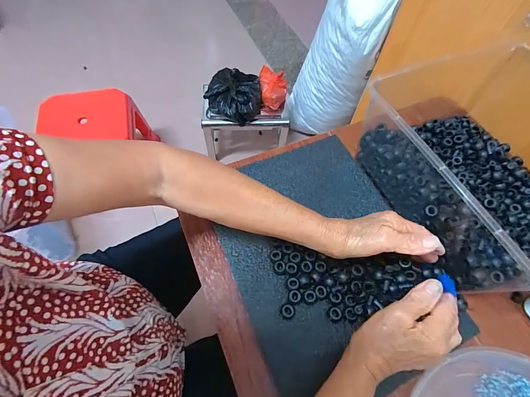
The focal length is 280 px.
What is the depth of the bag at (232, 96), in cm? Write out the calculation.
Edge pixels: (203, 96), (261, 96)
Physical size ≈ 19.0 cm
Apparent size = 261 − 203 = 58 px
Depth = focal length × physical size / apparent size = 280 × 19.0 / 58 = 91.7 cm
